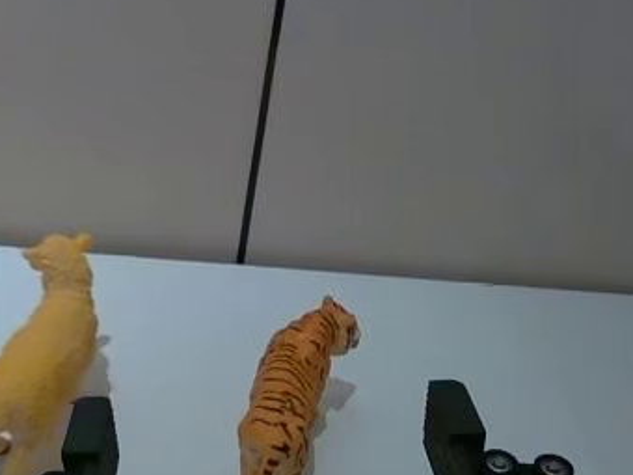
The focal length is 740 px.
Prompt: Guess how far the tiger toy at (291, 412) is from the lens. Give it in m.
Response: Looks like 0.236 metres.

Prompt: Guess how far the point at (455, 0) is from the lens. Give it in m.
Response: Looks like 0.328 metres.

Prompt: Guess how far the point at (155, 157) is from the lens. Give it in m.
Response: Looks like 0.353 metres.

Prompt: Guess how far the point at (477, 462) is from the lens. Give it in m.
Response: Looks like 0.159 metres.

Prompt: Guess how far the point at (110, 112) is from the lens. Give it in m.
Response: Looks like 0.337 metres.

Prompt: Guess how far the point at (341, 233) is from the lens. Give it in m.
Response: Looks like 0.388 metres.

